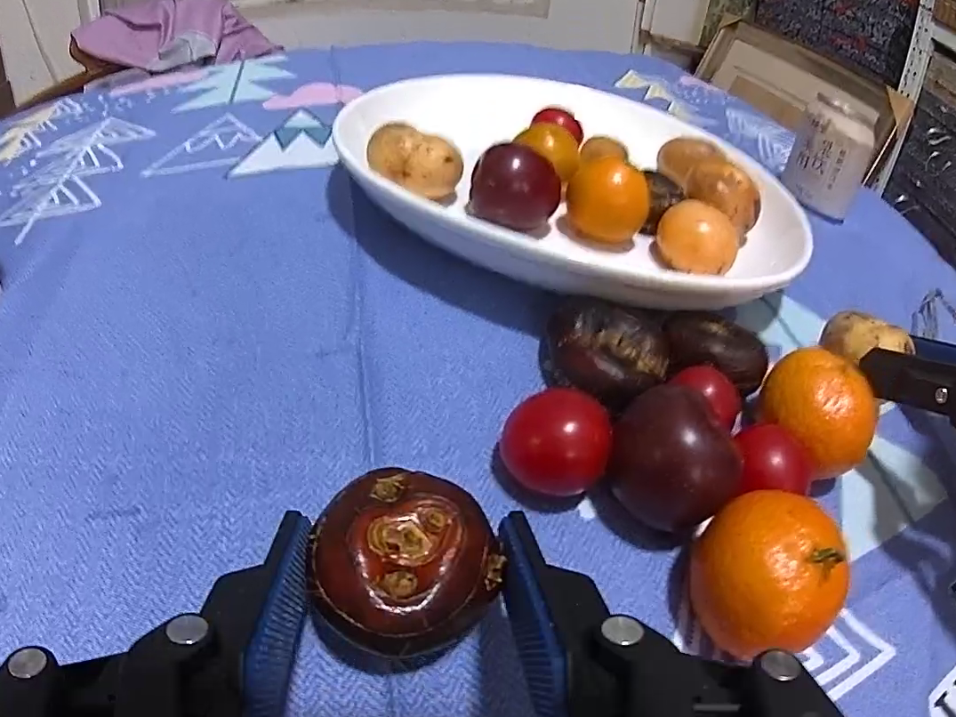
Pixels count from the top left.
Input: Suppose the photo is turned upside down. Does the dark reddish-brown fruit at [408, 562] end up nearer the bottom than the yellow-orange tomato at [606, 201]?
(A) no
(B) yes
Output: (A) no
Input: If I put my fingers on the right side of the dark reddish-brown fruit at [408, 562], from the camera's view, are they between the dark reddish-brown fruit at [408, 562] and the yellow-orange tomato at [606, 201]?
(A) yes
(B) no
Output: (A) yes
Input: If a second camera were placed far out along the first camera's view direction, facing back at it, which object would it see as closer, the yellow-orange tomato at [606, 201] or the dark reddish-brown fruit at [408, 562]?
(A) the yellow-orange tomato
(B) the dark reddish-brown fruit
Output: (A) the yellow-orange tomato
Input: Would the yellow-orange tomato at [606, 201] need a longer hook than the dark reddish-brown fruit at [408, 562] to pull it in to the camera?
(A) yes
(B) no
Output: (A) yes
Input: Explaining to a person looking back at the camera: is the dark reddish-brown fruit at [408, 562] on their left or right relative to the yellow-orange tomato at [606, 201]?
(A) left
(B) right
Output: (B) right
